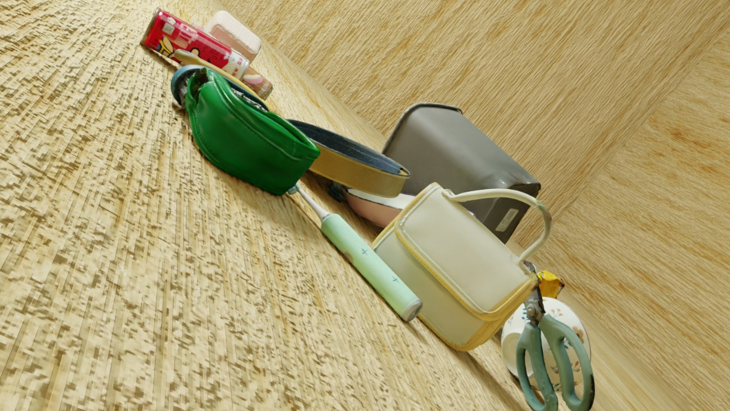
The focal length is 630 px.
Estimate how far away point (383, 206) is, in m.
0.904
